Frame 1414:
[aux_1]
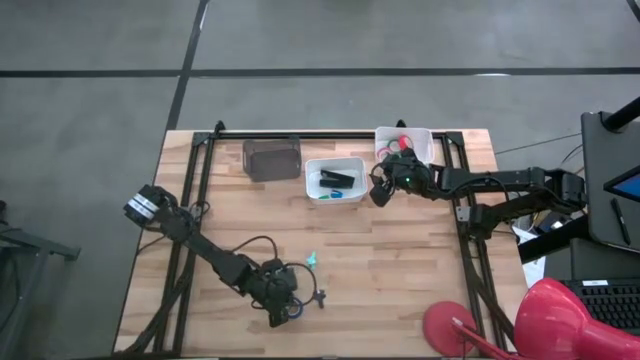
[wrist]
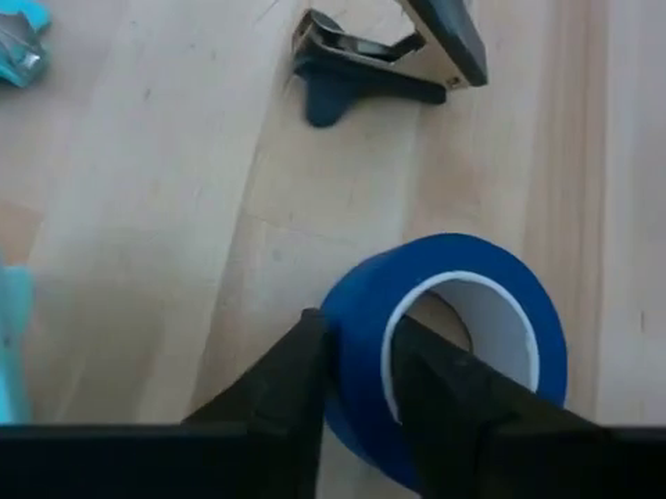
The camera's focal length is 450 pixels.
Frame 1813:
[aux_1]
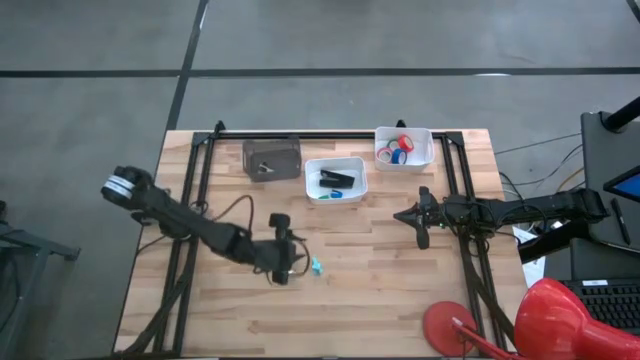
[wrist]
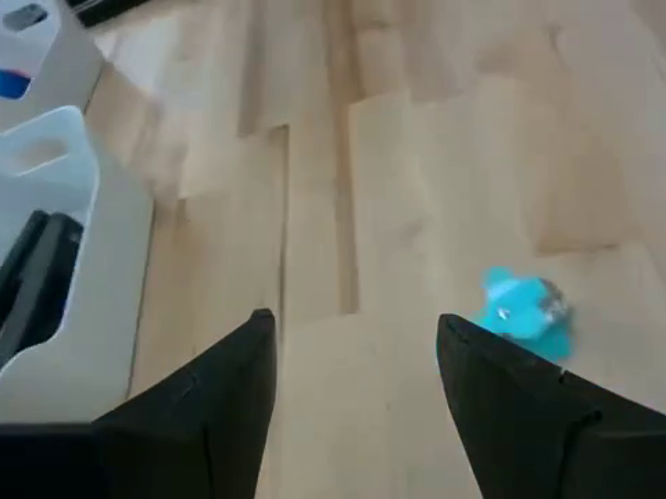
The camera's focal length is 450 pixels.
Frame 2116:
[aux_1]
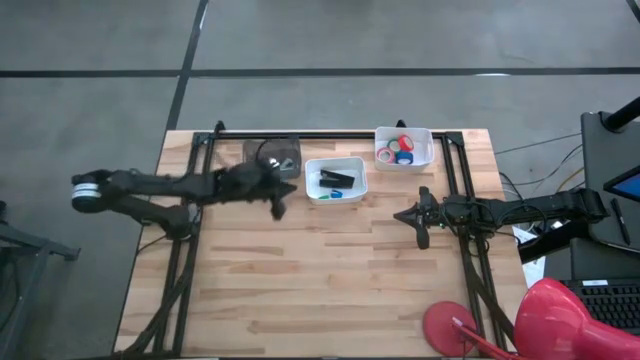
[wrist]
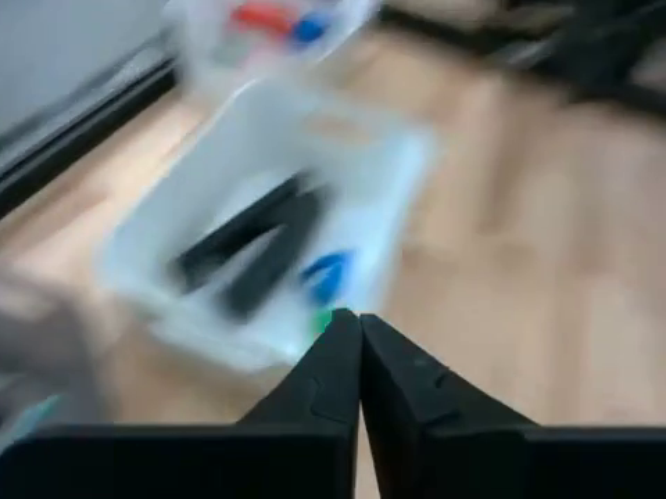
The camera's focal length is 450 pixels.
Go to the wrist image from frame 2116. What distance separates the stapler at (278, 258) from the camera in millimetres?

329

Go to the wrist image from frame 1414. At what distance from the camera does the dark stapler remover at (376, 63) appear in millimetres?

130

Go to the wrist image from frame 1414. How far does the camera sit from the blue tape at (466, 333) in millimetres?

128

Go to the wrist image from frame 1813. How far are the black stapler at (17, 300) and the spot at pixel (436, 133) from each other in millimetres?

322

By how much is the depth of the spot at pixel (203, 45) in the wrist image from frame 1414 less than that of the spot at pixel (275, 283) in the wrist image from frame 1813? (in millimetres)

177

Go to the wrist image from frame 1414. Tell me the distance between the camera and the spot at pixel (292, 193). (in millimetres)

128

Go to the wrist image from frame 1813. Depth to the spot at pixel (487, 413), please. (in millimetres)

81

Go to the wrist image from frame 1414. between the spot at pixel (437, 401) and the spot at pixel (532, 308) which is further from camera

spot at pixel (532, 308)

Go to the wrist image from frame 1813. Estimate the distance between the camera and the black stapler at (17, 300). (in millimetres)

300

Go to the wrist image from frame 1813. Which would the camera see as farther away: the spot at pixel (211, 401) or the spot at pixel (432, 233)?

spot at pixel (432, 233)

